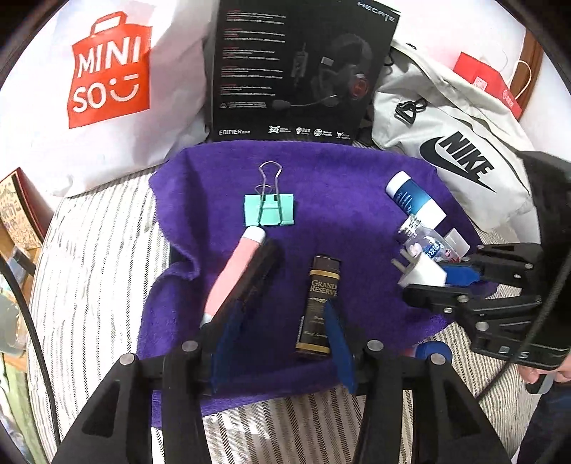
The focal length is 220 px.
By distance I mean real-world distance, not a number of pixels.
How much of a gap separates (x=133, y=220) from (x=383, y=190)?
28.3 centimetres

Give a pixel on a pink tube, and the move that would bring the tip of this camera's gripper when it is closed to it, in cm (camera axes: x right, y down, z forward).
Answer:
[234,276], offset (-3.2, -1.5, 1.3)

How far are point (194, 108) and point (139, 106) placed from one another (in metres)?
0.080

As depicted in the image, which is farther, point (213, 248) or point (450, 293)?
point (213, 248)

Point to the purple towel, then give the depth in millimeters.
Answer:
(339, 178), 239 millimeters

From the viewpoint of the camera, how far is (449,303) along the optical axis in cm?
11.2

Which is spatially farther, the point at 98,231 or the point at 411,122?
the point at 411,122

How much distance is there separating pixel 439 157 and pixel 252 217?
0.282m

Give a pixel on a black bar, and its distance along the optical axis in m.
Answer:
[255, 275], 0.145 m

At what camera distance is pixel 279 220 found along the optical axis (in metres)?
0.187

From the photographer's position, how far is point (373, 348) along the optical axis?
0.073 metres

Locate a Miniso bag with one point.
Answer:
[107, 89]

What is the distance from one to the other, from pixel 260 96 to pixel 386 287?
0.246 metres

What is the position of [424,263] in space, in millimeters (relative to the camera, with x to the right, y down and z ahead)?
(103, 11, 136)

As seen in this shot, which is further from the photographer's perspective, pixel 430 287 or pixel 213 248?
pixel 213 248

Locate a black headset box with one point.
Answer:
(296, 71)

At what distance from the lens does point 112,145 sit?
0.481 feet

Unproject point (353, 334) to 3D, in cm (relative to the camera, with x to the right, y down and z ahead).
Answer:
(3.0, 3.7, 8.4)

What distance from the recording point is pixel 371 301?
165 millimetres

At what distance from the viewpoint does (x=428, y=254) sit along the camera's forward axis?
0.173 metres

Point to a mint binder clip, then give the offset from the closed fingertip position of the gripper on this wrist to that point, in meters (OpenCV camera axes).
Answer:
(269,210), offset (-0.010, -0.066, 0.053)

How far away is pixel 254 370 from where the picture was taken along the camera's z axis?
0.411ft

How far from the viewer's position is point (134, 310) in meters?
0.136
